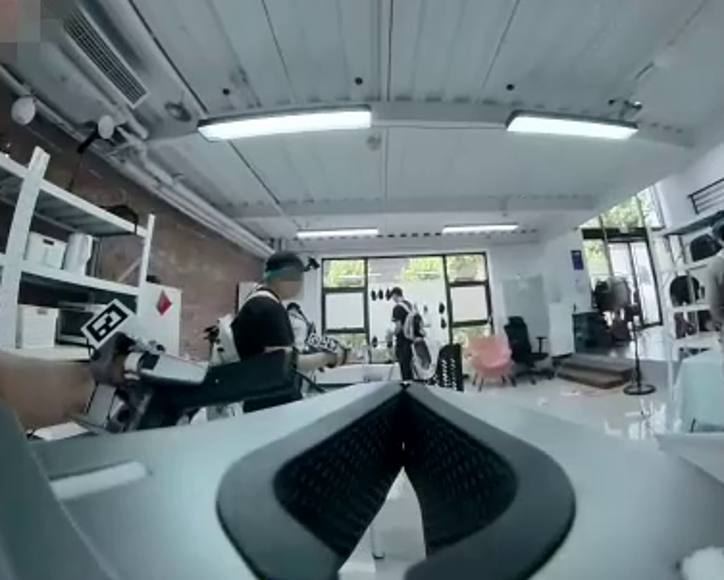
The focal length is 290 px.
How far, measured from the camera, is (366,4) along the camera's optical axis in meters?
1.17

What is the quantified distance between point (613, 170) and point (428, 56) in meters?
3.06

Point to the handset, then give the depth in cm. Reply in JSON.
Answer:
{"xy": [206, 384], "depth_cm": 33.4}

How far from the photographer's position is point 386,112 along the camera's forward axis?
6.392 feet

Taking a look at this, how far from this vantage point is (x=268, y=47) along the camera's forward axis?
4.820 feet

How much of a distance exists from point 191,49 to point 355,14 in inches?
43.96

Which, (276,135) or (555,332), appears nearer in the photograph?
(276,135)

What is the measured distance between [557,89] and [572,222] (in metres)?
3.21

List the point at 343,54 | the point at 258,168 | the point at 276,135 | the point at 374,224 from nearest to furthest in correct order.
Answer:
the point at 343,54
the point at 276,135
the point at 258,168
the point at 374,224

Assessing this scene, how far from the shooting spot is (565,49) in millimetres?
1235

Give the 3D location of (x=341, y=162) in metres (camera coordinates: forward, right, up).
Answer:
(2.961, -0.247, 1.365)

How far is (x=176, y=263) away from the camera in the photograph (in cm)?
329.5

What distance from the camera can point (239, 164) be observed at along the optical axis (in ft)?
9.69

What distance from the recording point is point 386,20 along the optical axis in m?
1.26

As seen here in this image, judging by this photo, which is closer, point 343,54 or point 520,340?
point 343,54

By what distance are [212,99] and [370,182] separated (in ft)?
6.58

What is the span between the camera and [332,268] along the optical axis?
17.299 feet

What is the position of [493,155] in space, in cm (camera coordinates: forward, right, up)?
(269.3, 140.9, 144.5)
